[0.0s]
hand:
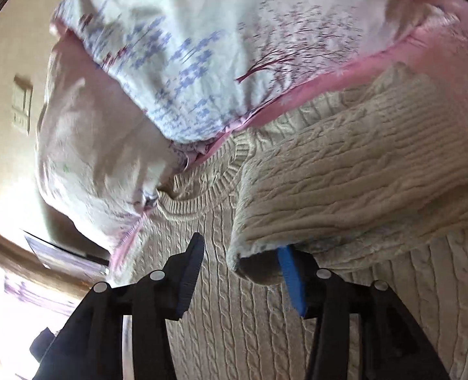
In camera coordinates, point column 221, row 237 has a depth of 161 mm.
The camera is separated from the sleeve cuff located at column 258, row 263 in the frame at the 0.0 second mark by 107 mm.
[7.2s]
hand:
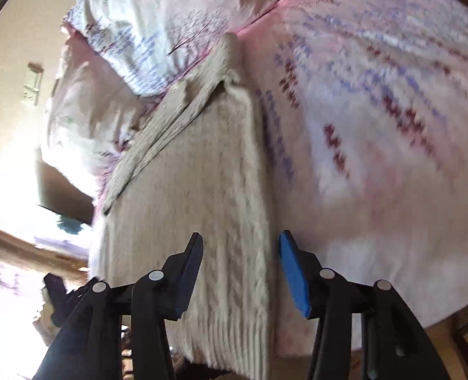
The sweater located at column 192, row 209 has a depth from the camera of 206 mm.
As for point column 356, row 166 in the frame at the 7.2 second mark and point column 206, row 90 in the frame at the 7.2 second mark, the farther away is point column 206, row 90 in the frame at the 7.2 second mark.
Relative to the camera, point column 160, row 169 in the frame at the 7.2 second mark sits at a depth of 292 mm.
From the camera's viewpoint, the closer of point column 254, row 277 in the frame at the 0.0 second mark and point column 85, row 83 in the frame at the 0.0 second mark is point column 254, row 277 in the frame at the 0.0 second mark.
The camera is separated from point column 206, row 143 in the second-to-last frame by 242 mm.
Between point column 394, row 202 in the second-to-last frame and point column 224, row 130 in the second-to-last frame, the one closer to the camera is point column 394, row 202 in the second-to-last frame.
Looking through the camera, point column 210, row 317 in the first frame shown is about 137 mm away.
